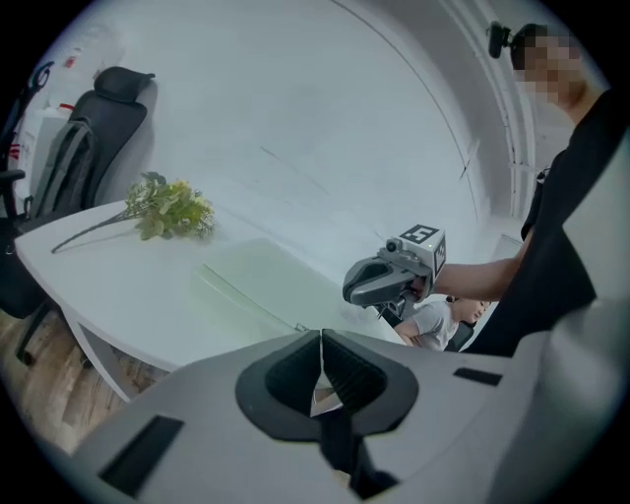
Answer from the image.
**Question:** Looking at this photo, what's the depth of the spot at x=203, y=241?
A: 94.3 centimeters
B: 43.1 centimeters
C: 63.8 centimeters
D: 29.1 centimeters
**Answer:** D: 29.1 centimeters

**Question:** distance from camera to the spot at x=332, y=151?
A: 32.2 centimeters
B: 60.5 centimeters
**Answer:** B: 60.5 centimeters

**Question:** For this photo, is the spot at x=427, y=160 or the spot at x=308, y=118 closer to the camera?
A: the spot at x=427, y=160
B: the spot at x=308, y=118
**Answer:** B: the spot at x=308, y=118

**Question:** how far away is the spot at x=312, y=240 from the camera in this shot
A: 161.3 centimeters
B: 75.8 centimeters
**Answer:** B: 75.8 centimeters

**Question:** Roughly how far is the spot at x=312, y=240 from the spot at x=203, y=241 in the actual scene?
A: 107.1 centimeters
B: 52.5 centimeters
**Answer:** B: 52.5 centimeters

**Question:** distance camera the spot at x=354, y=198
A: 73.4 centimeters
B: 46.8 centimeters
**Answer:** A: 73.4 centimeters

